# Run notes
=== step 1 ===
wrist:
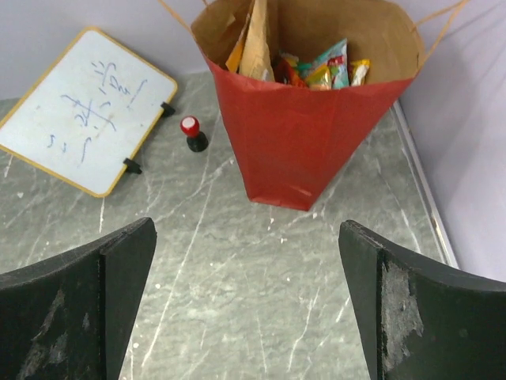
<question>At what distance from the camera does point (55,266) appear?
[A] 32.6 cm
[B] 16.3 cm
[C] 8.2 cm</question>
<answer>[C] 8.2 cm</answer>
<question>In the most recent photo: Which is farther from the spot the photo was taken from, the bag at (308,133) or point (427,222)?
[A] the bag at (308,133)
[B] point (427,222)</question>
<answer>[B] point (427,222)</answer>
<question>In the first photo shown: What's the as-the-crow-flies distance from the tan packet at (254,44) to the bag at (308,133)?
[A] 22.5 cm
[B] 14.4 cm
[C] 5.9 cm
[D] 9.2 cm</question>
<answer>[B] 14.4 cm</answer>
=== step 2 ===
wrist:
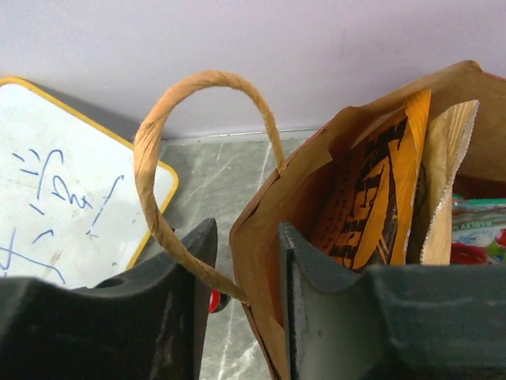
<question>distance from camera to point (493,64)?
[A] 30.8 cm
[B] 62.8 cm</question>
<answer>[A] 30.8 cm</answer>
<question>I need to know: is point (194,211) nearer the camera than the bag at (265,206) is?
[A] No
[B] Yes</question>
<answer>[A] No</answer>
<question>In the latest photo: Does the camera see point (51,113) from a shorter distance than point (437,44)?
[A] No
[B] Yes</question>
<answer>[A] No</answer>
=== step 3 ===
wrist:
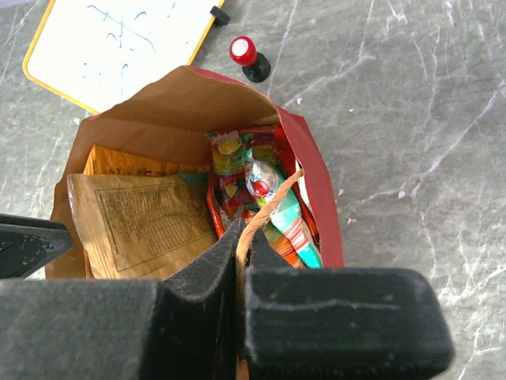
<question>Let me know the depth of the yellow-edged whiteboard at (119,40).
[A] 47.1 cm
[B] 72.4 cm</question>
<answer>[A] 47.1 cm</answer>
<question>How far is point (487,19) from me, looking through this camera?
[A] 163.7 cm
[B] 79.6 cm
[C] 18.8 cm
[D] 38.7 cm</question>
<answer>[D] 38.7 cm</answer>
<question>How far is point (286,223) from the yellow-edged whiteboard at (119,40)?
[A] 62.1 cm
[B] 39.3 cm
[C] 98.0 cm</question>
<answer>[B] 39.3 cm</answer>
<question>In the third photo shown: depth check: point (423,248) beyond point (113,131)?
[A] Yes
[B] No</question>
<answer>[A] Yes</answer>
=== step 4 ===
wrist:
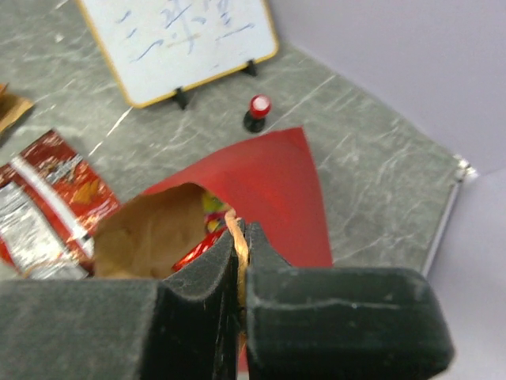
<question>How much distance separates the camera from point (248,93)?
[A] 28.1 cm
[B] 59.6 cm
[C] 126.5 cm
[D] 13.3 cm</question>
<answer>[B] 59.6 cm</answer>
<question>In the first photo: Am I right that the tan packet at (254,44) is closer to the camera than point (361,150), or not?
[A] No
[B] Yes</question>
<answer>[B] Yes</answer>
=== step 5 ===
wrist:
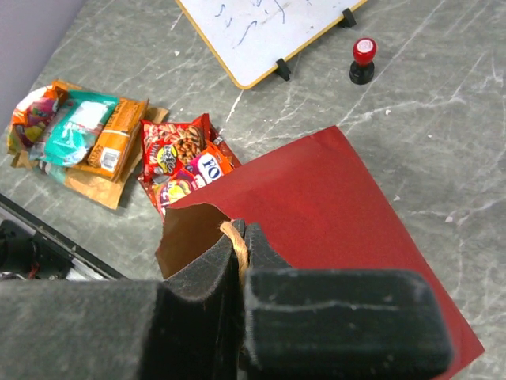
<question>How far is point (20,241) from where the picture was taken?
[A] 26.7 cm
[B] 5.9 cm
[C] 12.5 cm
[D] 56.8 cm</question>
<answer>[D] 56.8 cm</answer>
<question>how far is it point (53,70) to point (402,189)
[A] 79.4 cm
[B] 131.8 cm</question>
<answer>[A] 79.4 cm</answer>
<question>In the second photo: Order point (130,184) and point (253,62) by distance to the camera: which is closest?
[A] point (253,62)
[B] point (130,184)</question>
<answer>[A] point (253,62)</answer>
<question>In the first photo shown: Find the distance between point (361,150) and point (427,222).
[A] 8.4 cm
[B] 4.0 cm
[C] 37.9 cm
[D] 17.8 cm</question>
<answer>[D] 17.8 cm</answer>
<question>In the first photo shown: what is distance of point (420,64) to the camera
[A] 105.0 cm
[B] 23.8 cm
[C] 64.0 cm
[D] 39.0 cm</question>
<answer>[D] 39.0 cm</answer>
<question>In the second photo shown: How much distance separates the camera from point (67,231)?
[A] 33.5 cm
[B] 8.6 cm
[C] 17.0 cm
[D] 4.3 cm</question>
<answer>[A] 33.5 cm</answer>
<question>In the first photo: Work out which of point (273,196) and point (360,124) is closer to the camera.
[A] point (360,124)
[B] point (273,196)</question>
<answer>[A] point (360,124)</answer>
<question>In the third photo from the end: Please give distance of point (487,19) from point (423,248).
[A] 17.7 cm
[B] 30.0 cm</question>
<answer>[B] 30.0 cm</answer>
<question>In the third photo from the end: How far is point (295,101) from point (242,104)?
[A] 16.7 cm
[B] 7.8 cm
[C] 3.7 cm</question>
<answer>[A] 16.7 cm</answer>
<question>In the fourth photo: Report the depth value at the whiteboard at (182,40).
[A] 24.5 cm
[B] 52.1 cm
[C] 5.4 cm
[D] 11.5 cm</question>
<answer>[B] 52.1 cm</answer>
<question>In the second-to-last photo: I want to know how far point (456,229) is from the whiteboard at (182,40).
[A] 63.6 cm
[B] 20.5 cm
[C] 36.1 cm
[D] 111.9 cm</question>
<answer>[A] 63.6 cm</answer>
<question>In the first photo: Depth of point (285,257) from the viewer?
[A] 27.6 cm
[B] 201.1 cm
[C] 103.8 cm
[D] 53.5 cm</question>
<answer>[D] 53.5 cm</answer>
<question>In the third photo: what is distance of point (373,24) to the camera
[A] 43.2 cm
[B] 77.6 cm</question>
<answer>[A] 43.2 cm</answer>
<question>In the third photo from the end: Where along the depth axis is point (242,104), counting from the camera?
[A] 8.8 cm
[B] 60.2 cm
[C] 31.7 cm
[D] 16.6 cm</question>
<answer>[C] 31.7 cm</answer>
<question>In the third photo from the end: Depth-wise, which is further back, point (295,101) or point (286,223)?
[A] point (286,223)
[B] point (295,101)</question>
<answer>[B] point (295,101)</answer>
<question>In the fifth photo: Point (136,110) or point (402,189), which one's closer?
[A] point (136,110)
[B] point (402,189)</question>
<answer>[B] point (402,189)</answer>
